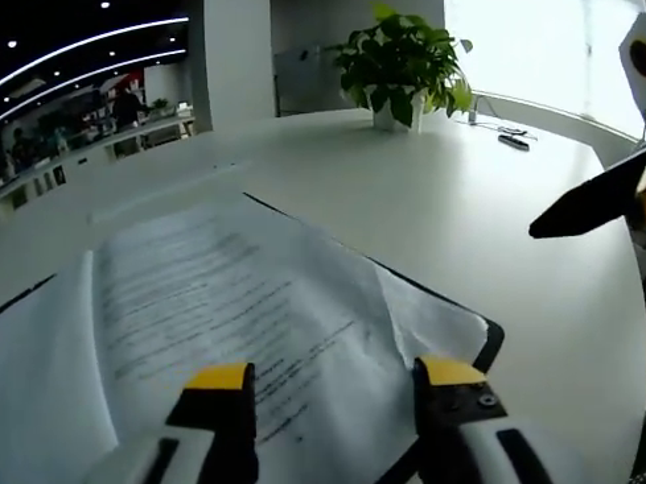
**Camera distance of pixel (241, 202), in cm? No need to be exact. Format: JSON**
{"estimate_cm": 30}

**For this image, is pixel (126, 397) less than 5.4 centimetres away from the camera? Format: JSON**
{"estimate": false}

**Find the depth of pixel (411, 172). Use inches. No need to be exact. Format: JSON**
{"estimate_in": 15}

